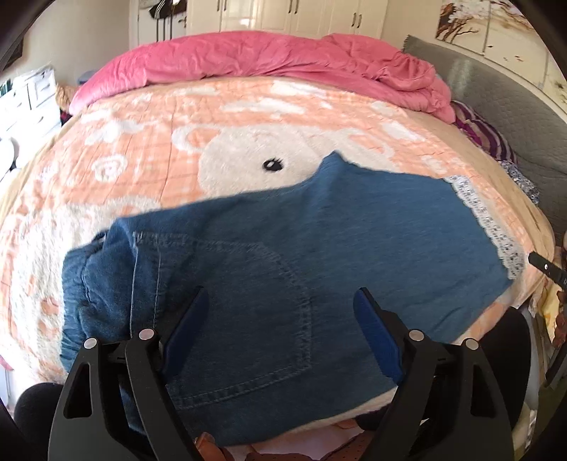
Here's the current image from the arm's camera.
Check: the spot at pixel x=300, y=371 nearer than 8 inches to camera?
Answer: yes
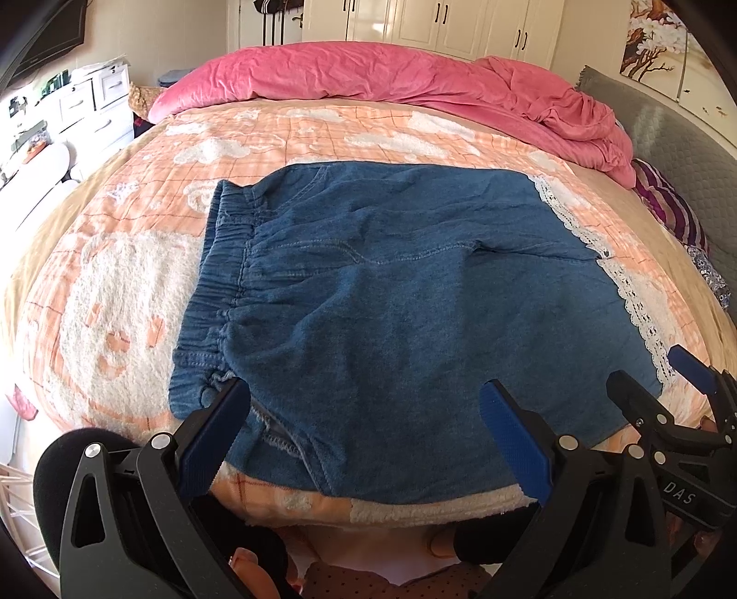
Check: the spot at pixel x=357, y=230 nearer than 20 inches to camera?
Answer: yes
